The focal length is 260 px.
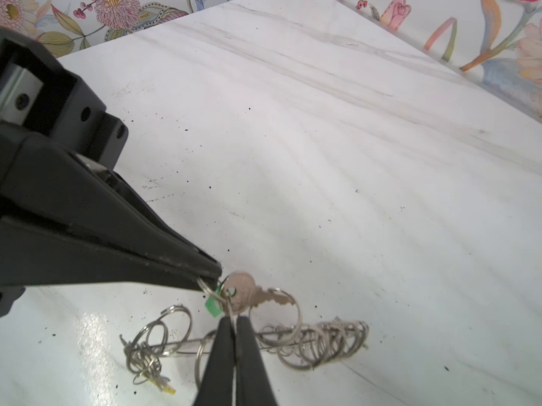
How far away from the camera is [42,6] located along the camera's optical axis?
1.286 feet

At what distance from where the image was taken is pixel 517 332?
265 mm

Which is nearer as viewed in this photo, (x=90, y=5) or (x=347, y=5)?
(x=90, y=5)

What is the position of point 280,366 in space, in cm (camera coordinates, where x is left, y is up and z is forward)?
(-0.6, -13.1, 23.1)

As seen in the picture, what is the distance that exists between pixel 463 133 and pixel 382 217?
0.594ft

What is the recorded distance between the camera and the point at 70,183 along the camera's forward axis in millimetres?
75

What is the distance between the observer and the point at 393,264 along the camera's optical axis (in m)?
0.284

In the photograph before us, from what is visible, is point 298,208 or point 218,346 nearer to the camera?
point 218,346

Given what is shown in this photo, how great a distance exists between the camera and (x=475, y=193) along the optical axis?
33.4cm

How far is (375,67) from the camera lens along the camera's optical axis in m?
0.445

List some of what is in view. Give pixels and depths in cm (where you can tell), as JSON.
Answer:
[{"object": "keyring", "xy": [311, 341]}, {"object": "marble table", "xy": [390, 170], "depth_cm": 34.1}, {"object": "yellow tag", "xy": [168, 388]}, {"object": "keys", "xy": [246, 292], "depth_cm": 11.3}]

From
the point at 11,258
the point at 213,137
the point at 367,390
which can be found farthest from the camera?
the point at 213,137

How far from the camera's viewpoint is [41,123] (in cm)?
8.7

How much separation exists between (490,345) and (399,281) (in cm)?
7.7

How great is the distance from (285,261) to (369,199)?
12.4 centimetres

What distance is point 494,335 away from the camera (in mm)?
262

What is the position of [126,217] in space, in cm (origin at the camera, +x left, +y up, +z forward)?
(5.2, -0.5, 8.4)

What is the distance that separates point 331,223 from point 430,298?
4.19 inches
